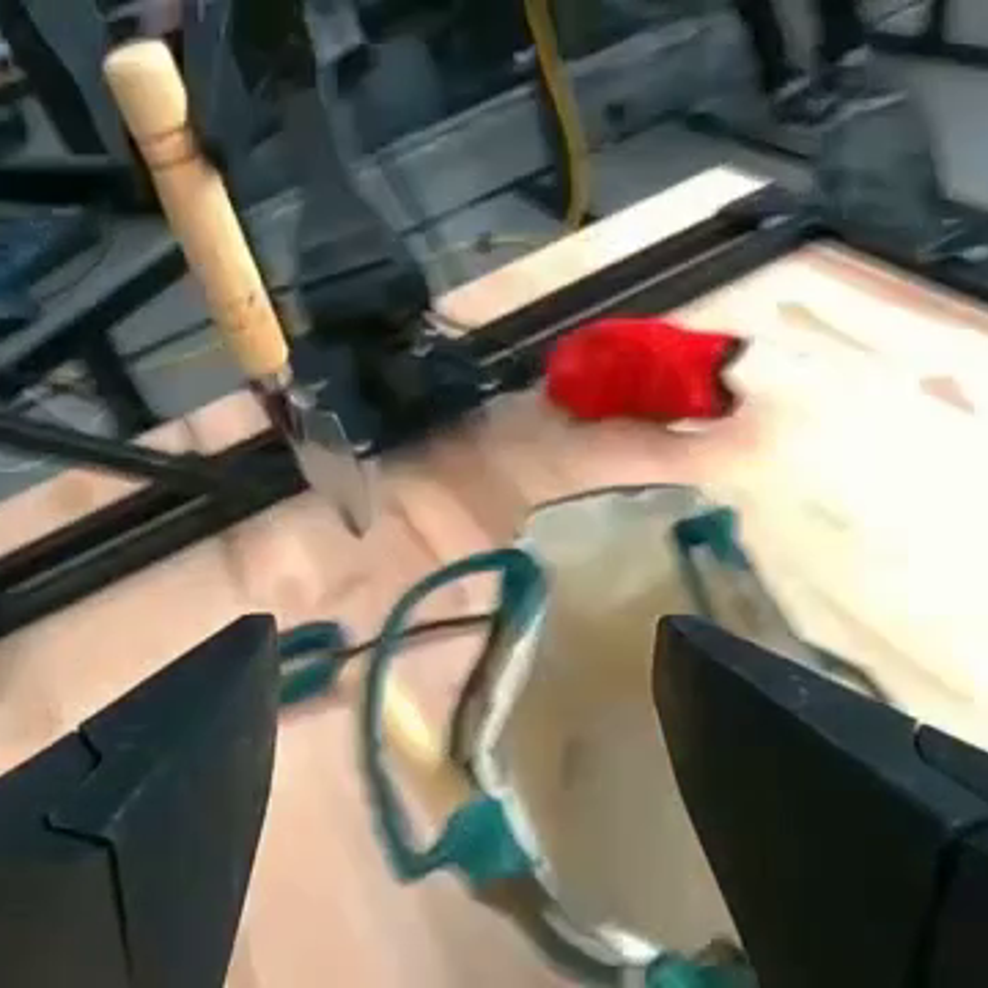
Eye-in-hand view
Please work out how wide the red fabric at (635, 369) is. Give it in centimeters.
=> The breadth of the red fabric at (635, 369) is about 6.6 cm.
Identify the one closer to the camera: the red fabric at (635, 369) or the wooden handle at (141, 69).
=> In this photo, of the red fabric at (635, 369) and the wooden handle at (141, 69), the one closer to the camera is the wooden handle.
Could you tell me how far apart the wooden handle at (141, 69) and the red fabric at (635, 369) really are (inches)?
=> The vector from the wooden handle at (141, 69) to the red fabric at (635, 369) has a length of 17.1 in.
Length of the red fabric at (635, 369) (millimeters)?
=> The real-world length of the red fabric at (635, 369) comes to approximately 115 mm.
